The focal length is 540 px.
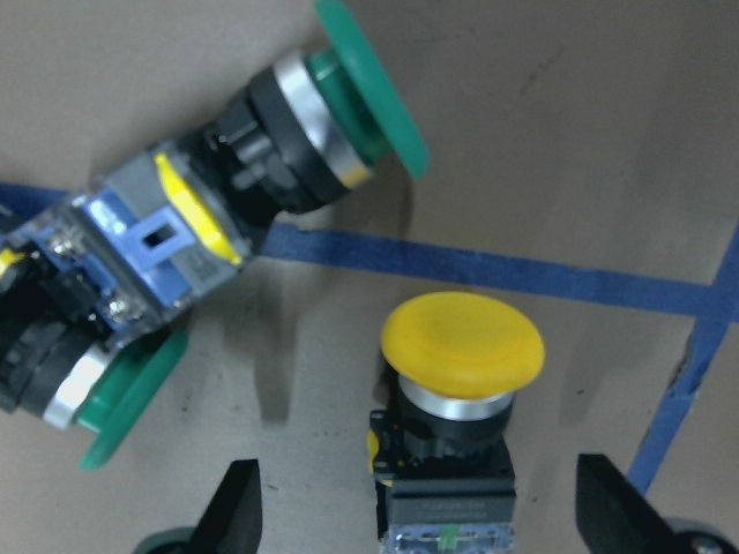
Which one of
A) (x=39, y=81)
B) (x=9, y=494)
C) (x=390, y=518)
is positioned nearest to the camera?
(x=39, y=81)

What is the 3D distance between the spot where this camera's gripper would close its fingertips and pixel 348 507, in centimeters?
3.2

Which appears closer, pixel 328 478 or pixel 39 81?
pixel 39 81

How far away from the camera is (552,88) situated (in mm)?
128

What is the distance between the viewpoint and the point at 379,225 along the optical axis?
13.9 cm

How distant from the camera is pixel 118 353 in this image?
121mm

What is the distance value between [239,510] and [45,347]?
57 mm

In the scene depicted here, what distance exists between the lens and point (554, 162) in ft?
0.444

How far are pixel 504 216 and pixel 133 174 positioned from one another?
0.292ft

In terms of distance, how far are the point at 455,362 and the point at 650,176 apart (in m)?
0.072

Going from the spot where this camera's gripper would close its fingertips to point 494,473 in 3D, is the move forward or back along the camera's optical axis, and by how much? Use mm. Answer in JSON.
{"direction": "back", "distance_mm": 18}

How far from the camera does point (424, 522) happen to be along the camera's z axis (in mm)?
144

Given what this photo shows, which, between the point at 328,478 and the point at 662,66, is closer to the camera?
the point at 662,66

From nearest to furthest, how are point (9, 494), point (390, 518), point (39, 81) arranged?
point (39, 81) < point (390, 518) < point (9, 494)

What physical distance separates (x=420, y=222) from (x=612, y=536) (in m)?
0.088

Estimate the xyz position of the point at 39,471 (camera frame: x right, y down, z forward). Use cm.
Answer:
(-10.2, 5.9, 16.3)

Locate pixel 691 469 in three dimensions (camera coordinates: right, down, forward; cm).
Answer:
(10.6, 6.4, 17.8)

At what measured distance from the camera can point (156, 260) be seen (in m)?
0.102

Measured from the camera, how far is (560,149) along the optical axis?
134 millimetres

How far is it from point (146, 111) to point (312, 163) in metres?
0.052

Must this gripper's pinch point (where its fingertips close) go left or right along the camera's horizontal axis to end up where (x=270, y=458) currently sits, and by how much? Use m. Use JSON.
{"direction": "left", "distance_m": 0.044}

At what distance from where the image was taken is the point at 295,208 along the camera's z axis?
10.6cm

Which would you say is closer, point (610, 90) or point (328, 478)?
point (610, 90)

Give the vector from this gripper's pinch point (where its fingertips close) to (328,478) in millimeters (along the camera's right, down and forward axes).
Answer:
(-27, 6, 11)

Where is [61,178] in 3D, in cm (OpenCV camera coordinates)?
(-7.6, -2.5, 13.0)

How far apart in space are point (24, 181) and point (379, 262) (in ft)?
0.293

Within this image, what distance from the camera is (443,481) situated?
139 mm
